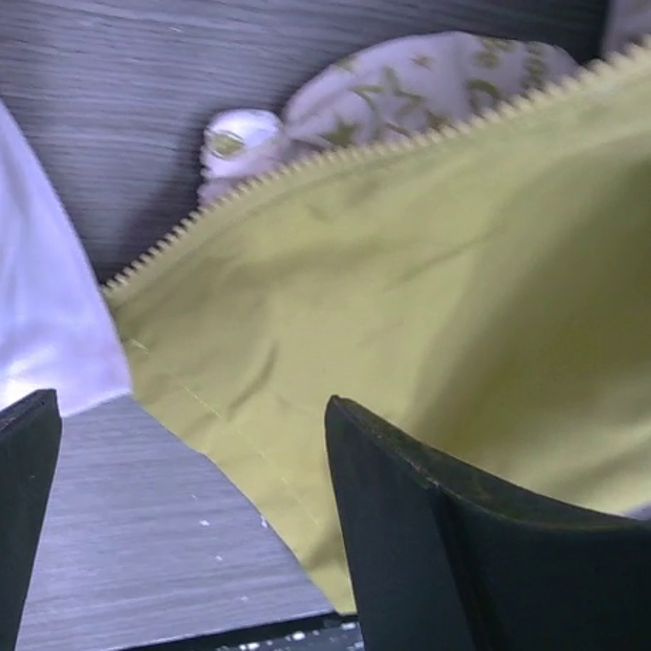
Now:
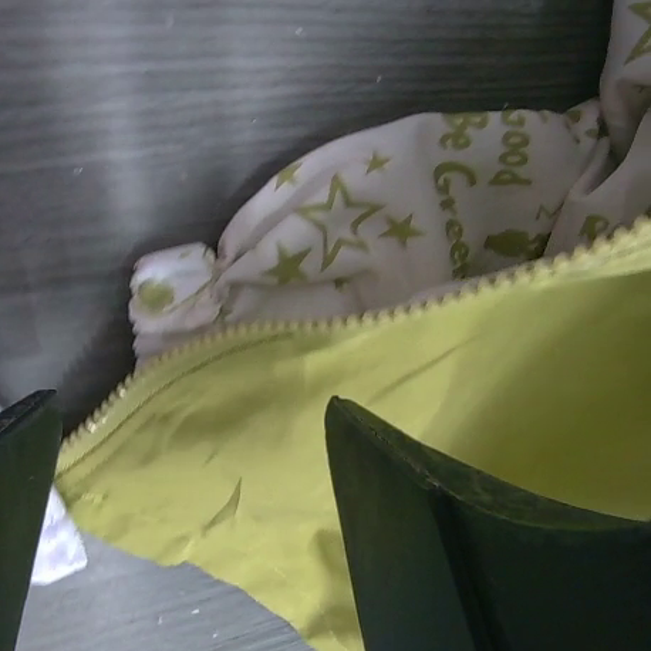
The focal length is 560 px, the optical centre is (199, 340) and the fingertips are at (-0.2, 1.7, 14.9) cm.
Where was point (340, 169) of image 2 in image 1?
[391, 63]
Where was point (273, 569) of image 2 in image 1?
[285, 484]
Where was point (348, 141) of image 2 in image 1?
[398, 44]
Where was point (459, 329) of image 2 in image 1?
[481, 216]
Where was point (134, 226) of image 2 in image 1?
[214, 89]
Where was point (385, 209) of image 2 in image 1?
[426, 104]
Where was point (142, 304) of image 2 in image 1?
[213, 150]
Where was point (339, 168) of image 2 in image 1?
[390, 63]
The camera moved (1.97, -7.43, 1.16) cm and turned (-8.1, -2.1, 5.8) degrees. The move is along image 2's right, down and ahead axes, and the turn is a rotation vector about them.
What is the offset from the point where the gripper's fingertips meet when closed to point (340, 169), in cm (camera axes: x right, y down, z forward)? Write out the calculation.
In image 1: (391, 63)
Lens distortion: small
Corrected for the turn = (391, 63) rotated by (8.1, 2.1, -5.8) degrees = (396, -70)
Parallax in y = -70 - 169 = -239 px
Pixels from centre = -70 - 340 = -410 px
Depth = (focal length * move down - pixels from centre * move ahead) / parallax = (560 * (-7.43) - (-410) * 1.16) / (-239) = (-4160.8 - (-475.6)) / (-239) = -3685.2 / (-239) = 15.4 cm
Right of the camera = (x - centre x) * depth / focal length = (340 - 199) * 15.4 / 560 = 3.9 cm
Down from the camera = (y - centre y) * depth / focal length = (169 - 340) * 15.4 / 560 = -4.7 cm
From the fingertips = (right, down, depth) - fingertips = (3.9, -4.7, 15.4) - (-0.2, 1.7, 14.9) = (4.1, -6.4, 0.5) cm
Would the fingertips close on that exact spot? no
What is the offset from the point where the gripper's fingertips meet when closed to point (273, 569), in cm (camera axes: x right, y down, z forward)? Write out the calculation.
In image 1: (285, 484)
Lens distortion: small
Corrected for the turn = (285, 484) rotated by (8.1, 2.1, -5.8) degrees = (314, 393)
Parallax in y = 393 - 569 = -176 px
Pixels from centre = 393 - 340 = 53 px
Depth = (focal length * move down - pixels from centre * move ahead) / parallax = (560 * (-7.43) - 53 * 1.16) / (-176) = (-4160.8 - 61.48) / (-176) = -4222.28 / (-176) = 24.0 cm
Right of the camera = (x - centre x) * depth / focal length = (273 - 199) * 24.0 / 560 = 3.2 cm
Down from the camera = (y - centre y) * depth / focal length = (569 - 340) * 24.0 / 560 = 9.8 cm
From the fingertips = (right, down, depth) - fingertips = (3.2, 9.8, 24.0) - (-0.2, 1.7, 14.9) = (3.4, 8.1, 9.1) cm
Would the fingertips close on that exact spot? no
